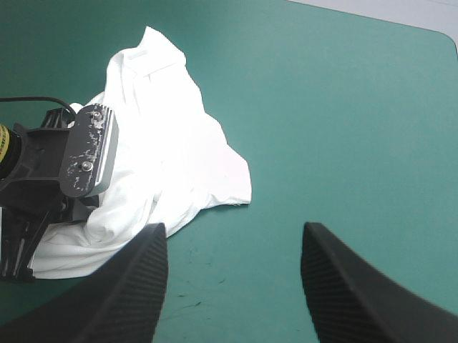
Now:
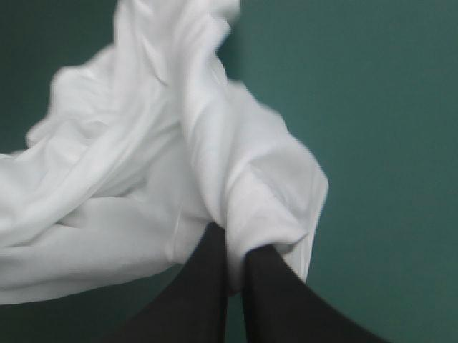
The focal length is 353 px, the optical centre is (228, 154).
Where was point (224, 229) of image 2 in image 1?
on the gripper
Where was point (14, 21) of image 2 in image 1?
[70, 71]
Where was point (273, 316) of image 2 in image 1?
on the gripper
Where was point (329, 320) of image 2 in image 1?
on the gripper
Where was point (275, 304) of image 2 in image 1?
on the gripper
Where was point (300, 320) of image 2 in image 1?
on the gripper
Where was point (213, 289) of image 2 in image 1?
on the gripper
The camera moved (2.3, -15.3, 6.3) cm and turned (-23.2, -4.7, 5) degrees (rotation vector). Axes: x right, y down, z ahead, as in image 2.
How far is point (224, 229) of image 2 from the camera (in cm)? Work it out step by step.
Match in image 1: it moves with the camera, so can't triangulate
Estimated depth: about 11.0 cm
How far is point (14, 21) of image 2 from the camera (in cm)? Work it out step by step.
Match in image 1: (70, 71)
Lens distortion: small
Without the rotation = (70, 71) rotated by (23.2, 4.7, -5) degrees = (63, -82)
Shift in y = -82 - 21 = -103 px
Pixels from centre = -82 - 154 = -236 px
Depth = (focal length * move down - pixels from centre * move ahead) / shift = (353 * (-15.3) - (-236) * 6.3) / (-103) = (-5400.9 - (-1486.8)) / (-103) = -3914.1 / (-103) = 38.0 cm
